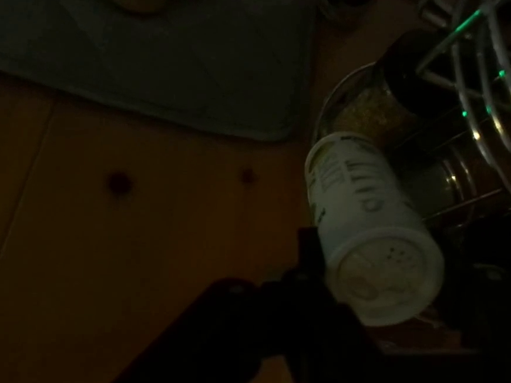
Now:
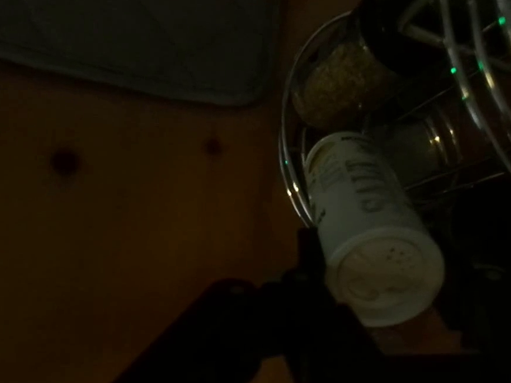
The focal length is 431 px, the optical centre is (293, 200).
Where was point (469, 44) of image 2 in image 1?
[477, 89]
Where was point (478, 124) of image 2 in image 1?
[488, 160]
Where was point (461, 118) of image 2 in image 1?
[476, 159]
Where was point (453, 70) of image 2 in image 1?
[464, 113]
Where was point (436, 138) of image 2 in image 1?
[453, 177]
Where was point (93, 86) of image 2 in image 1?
[147, 120]
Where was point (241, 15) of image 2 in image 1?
[277, 63]
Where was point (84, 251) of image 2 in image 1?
[130, 263]
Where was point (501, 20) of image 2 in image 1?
[501, 73]
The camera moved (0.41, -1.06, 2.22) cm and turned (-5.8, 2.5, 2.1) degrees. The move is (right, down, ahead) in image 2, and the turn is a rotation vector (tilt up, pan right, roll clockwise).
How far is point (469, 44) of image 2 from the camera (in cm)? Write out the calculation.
Match in image 1: (477, 89)
Lens distortion: small
With the camera's turn undone = (477, 89) rotated by (5.8, -2.5, -2.1) degrees = (456, 37)
Parallax in x = 456 - 469 = -13 px
Pixels from centre = 456 - 293 = 163 px
Depth = (focal length * move right - pixels from centre * move ahead) / parallax = (431 * 0.41 - 163 * 2.22) / (-13) = (176.71 - 361.86) / (-13) = -185.15 / (-13) = 14.2 cm
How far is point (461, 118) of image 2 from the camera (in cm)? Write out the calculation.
Match in image 1: (476, 159)
Lens distortion: small
With the camera's turn undone = (476, 159) rotated by (5.8, -2.5, -2.1) degrees = (454, 109)
Parallax in y = 109 - 118 = -9 px, too small to triangulate
Depth ≈ 27.5 cm
